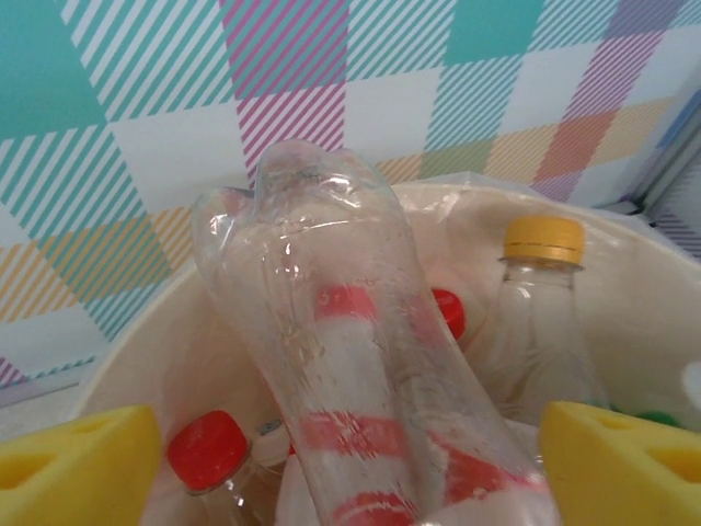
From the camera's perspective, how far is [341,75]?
0.329 m

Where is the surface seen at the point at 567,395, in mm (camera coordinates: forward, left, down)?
(169, -89, 52)

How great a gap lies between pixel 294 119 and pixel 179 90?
0.089 meters

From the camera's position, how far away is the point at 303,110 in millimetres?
339

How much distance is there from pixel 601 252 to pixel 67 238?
37.2 centimetres

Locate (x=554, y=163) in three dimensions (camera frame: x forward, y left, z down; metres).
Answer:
(0.528, -0.260, -0.124)

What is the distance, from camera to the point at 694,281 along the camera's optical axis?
175 millimetres

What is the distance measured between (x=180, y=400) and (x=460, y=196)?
0.489 ft

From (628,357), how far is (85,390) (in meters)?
0.232

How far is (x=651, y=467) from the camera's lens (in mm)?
63

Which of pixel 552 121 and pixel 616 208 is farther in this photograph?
pixel 616 208

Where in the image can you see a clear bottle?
[329, 362]

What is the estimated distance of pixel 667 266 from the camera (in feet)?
0.591

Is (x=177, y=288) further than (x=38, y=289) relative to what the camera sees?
No

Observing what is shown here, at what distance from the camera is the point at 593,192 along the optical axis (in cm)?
62.0

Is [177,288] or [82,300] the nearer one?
[177,288]

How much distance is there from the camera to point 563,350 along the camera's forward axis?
0.576 ft

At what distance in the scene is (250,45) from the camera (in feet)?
0.941
